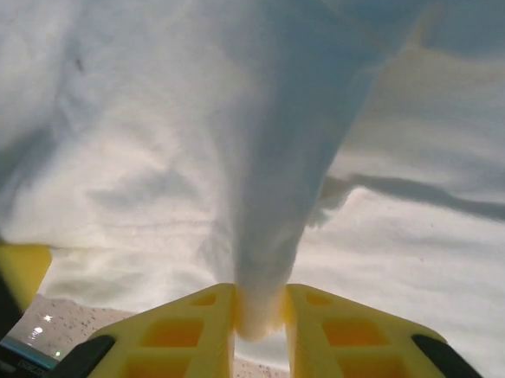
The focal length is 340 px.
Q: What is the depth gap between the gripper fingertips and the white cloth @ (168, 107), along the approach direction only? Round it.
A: The remaining forward travel before the fingers are even with the white cloth @ (168, 107) is 6 centimeters.
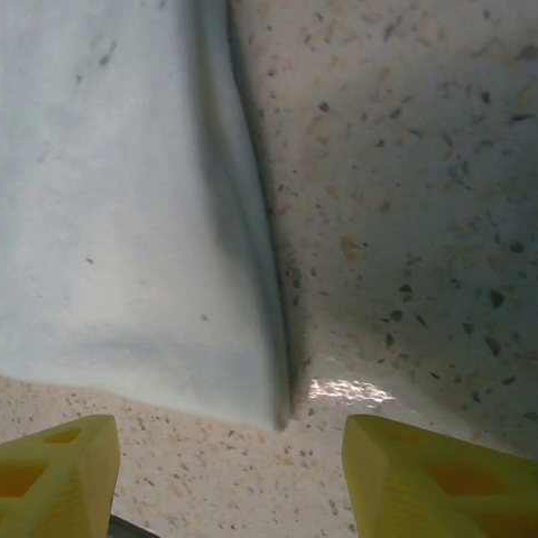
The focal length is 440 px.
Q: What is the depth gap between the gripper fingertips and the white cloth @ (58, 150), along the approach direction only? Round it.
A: The remaining forward travel before the fingers are even with the white cloth @ (58, 150) is 9 centimeters.
